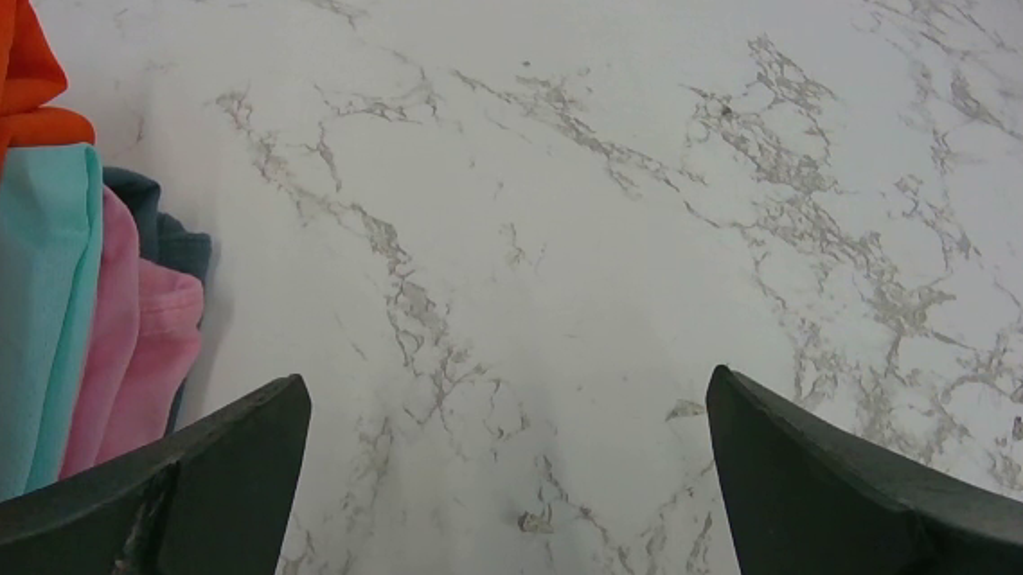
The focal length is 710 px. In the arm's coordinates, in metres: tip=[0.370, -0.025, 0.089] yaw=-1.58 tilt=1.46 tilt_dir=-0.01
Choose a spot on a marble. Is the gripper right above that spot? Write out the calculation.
Marble: at (533, 148)
Going straight down, the gripper lands at: (506, 504)
Error right in the image ≈ 0.010 m
Error up in the image ≈ 0.143 m
Image right, in the arm's axes = (cos(yaw), sin(yaw)) = (cos(-1.58), sin(-1.58)) = (-0.009, -1.000)
Image up, in the arm's axes = (-sin(yaw), cos(yaw)) = (1.000, -0.009)
Move = error right × image right + error up × image up = 0.010 × (-0.009, -1.000) + 0.143 × (1.000, -0.009) = (0.143, -0.011) m
Goal = tip + move = (0.370, -0.025) + (0.143, -0.011) = (0.513, -0.036) m
Distance to move = √(0.143² + (-0.011)²) = 0.143 m
Lined up (within 0.02 m)? 0.143 ≥ 0.02, so no
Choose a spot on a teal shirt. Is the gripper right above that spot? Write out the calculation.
Teal shirt: at (45, 230)
Going straight down, the gripper lands at: (506, 504)
Error right in the image ≈ -0.117 m
Error up in the image ≈ 0.046 m
Image right, in the arm's axes = (cos(yaw), sin(yaw)) = (cos(-1.58), sin(-1.58)) = (-0.009, -1.000)
Image up, in the arm's axes = (-sin(yaw), cos(yaw)) = (1.000, -0.009)
Move = error right × image right + error up × image up = -0.117 × (-0.009, -1.000) + 0.046 × (1.000, -0.009) = (0.047, 0.117) m
Goal = tip + move = (0.370, -0.025) + (0.047, 0.117) = (0.417, 0.092) m
Distance to move = √(0.047² + 0.117²) = 0.126 m
Lined up (within 0.02 m)? 0.126 ≥ 0.02, so no
